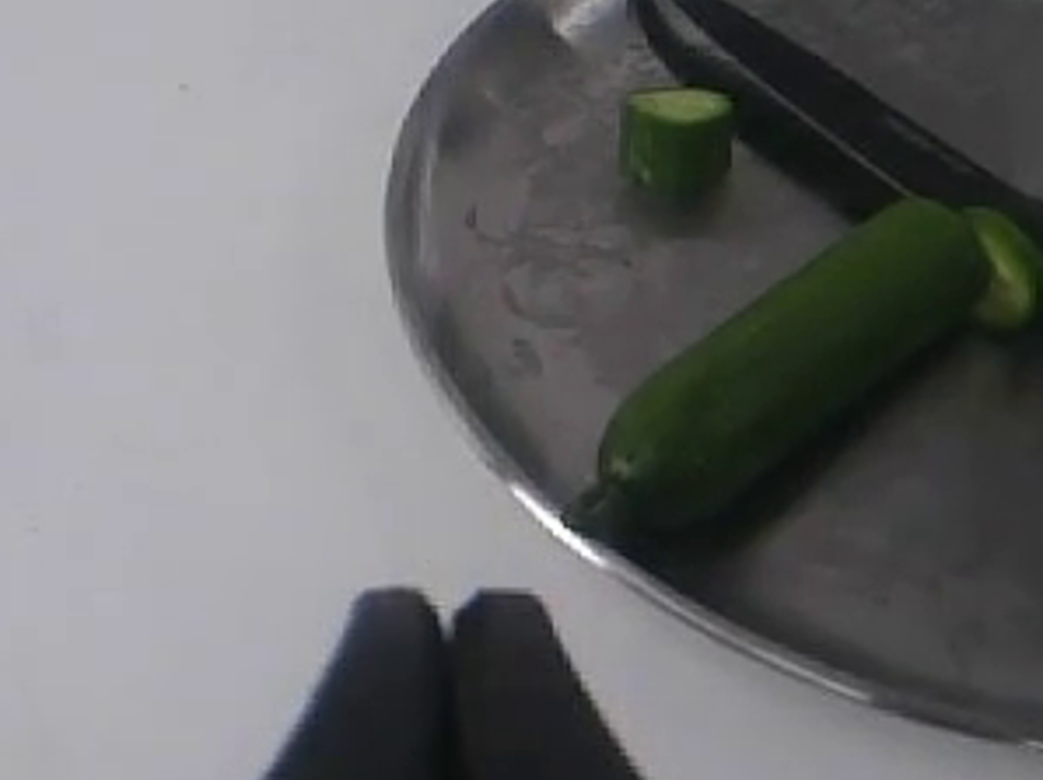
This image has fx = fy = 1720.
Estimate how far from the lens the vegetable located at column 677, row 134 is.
37cm
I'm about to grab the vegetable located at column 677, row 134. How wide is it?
2cm
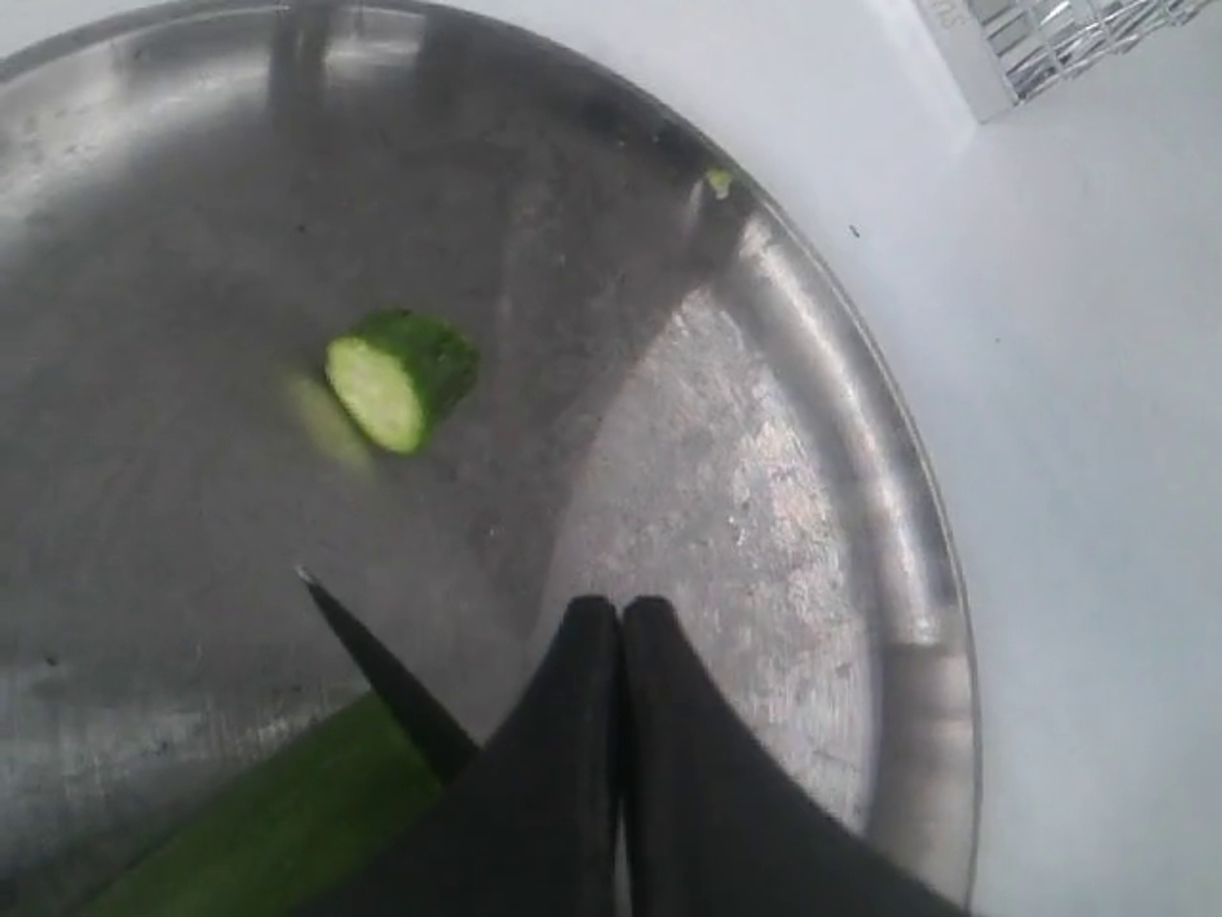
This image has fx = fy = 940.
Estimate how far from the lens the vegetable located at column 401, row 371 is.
16cm
